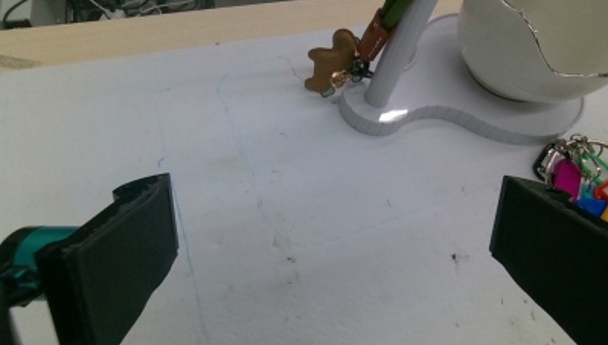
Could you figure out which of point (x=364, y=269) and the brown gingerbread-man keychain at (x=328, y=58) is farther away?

brown gingerbread-man keychain at (x=328, y=58)

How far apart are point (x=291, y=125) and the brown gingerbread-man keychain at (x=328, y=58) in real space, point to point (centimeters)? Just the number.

6.3

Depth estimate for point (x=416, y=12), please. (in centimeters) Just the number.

20.6

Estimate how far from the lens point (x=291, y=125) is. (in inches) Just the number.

10.7

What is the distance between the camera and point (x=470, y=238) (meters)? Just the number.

0.241

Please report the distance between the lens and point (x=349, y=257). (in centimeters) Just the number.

22.2

